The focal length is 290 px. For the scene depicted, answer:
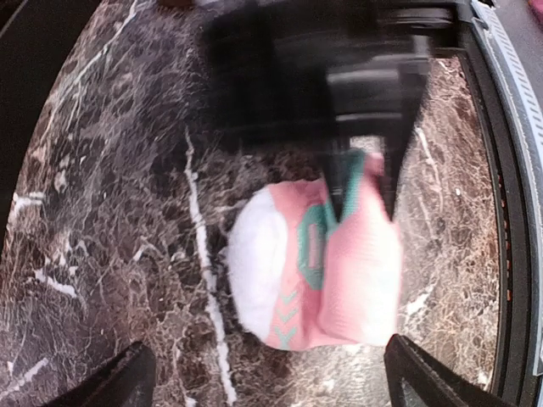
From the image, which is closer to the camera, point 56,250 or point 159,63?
point 56,250

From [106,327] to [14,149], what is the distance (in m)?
0.147

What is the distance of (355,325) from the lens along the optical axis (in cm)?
12.1

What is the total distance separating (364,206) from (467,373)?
0.518 ft

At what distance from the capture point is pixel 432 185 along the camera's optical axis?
18.5 centimetres

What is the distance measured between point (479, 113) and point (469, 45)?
4.12 inches

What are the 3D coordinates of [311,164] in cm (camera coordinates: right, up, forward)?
(3.0, 2.6, 18.3)

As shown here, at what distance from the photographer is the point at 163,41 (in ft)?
0.679

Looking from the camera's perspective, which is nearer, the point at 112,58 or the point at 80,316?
the point at 80,316

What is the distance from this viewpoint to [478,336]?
0.157 meters

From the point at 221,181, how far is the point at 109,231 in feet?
0.254

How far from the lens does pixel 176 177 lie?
0.175 m

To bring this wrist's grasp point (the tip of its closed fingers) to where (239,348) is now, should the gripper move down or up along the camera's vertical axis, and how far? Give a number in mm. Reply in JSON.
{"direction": "down", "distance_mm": 27}

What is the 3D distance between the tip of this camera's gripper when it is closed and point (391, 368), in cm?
4.3

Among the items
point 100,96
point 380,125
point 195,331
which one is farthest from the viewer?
point 100,96

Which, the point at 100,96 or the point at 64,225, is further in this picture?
the point at 100,96

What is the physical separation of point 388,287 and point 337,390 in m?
0.076

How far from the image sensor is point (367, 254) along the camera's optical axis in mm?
126

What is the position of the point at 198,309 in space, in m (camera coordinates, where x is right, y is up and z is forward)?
(-0.037, -0.060, 0.155)

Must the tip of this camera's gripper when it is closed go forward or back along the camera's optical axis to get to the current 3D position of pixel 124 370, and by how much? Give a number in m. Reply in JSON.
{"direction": "back", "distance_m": 0.022}

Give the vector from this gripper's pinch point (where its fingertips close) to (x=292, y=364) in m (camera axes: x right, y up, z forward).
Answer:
(0.013, -0.037, 0.057)

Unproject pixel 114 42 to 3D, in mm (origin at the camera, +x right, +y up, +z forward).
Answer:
(-132, 142, 206)

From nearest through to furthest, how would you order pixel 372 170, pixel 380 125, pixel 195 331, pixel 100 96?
pixel 380 125 → pixel 372 170 → pixel 195 331 → pixel 100 96

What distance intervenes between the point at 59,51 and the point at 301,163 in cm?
23.0

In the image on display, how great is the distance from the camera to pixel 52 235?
6.27 inches

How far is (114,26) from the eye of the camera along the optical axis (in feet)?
0.696

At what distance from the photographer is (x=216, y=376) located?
145 mm
